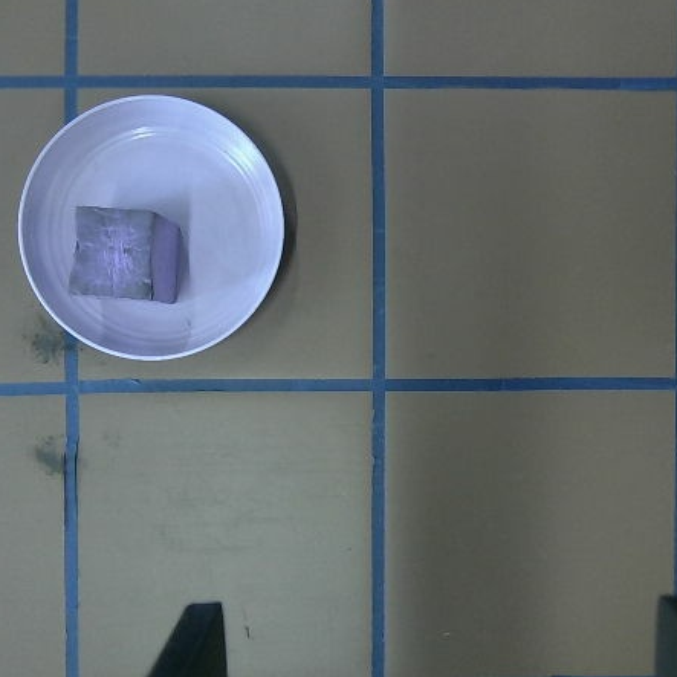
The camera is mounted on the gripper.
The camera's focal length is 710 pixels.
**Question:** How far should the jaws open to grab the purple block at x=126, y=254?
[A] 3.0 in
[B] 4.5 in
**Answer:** A

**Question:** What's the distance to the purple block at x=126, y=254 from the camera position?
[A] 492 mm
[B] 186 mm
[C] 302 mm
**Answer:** A

